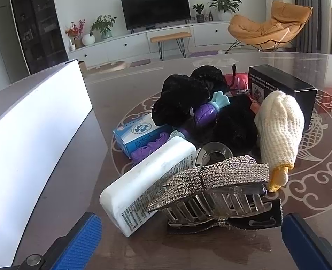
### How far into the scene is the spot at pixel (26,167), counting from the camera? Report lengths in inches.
From where the picture was taken, the spot at pixel (26,167) is about 7.9 in away.

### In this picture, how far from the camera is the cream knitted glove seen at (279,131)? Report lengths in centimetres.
The camera sees the cream knitted glove seen at (279,131) at a depth of 16.1 cm.

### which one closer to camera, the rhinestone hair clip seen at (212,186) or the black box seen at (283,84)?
Between the rhinestone hair clip seen at (212,186) and the black box seen at (283,84), the one more in the foreground is the rhinestone hair clip.

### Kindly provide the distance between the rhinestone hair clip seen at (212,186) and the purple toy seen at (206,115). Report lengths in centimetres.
The distance of the rhinestone hair clip seen at (212,186) from the purple toy seen at (206,115) is about 11.0 cm.

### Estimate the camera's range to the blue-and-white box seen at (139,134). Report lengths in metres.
In camera coordinates, the blue-and-white box seen at (139,134) has a depth of 0.233 m.

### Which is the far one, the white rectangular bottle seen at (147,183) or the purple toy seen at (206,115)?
From the camera's viewpoint, the farther of the white rectangular bottle seen at (147,183) and the purple toy seen at (206,115) is the purple toy.

